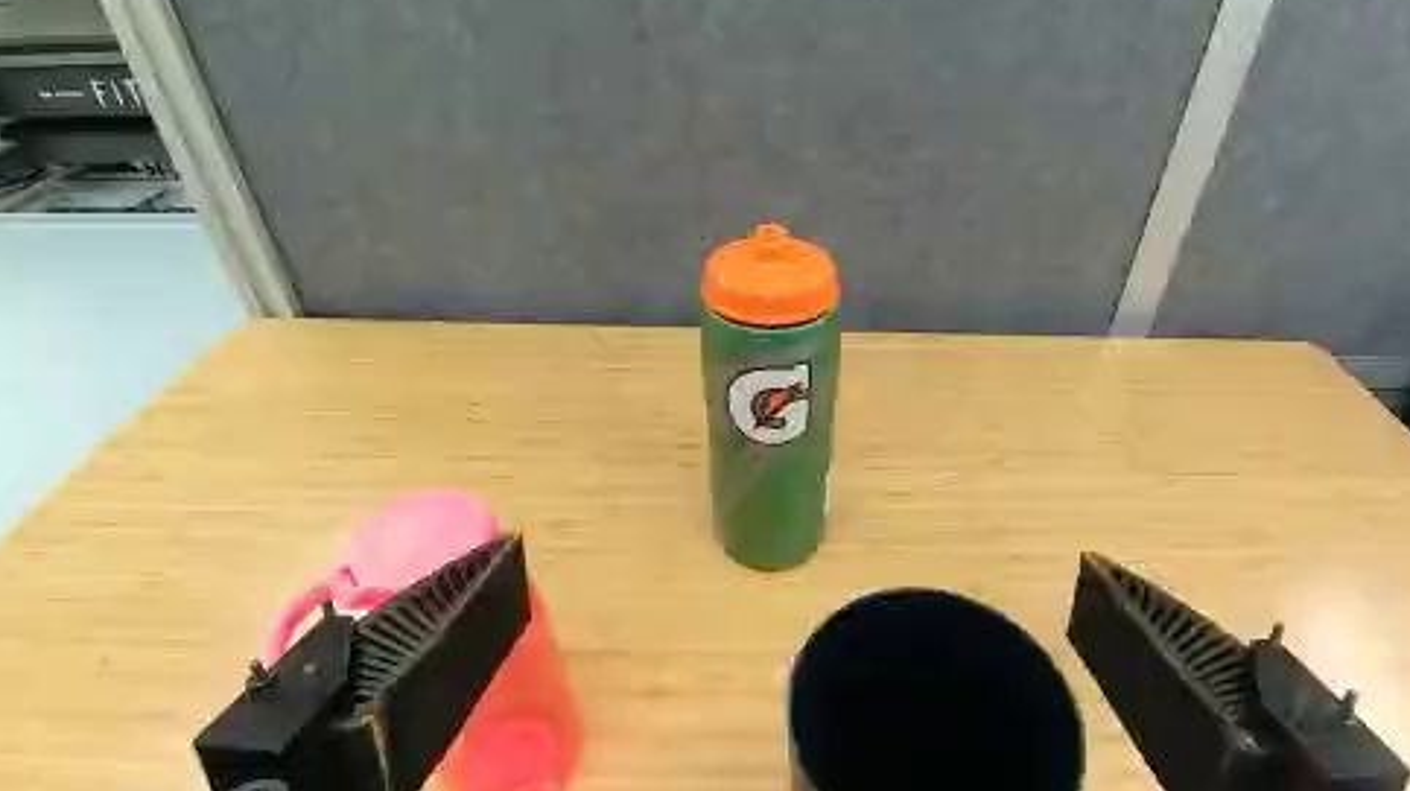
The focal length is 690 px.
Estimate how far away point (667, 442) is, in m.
0.56
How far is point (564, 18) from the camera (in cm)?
55.0
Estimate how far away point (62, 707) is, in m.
0.37
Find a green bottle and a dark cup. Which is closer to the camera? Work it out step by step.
Green bottle: pixel (766, 319), depth ≈ 34.1 cm
Dark cup: pixel (935, 725), depth ≈ 28.4 cm
Compare the depths: 28.4 < 34.1
Closer to the camera: dark cup
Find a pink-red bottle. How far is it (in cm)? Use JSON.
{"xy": [509, 769], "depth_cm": 31.3}
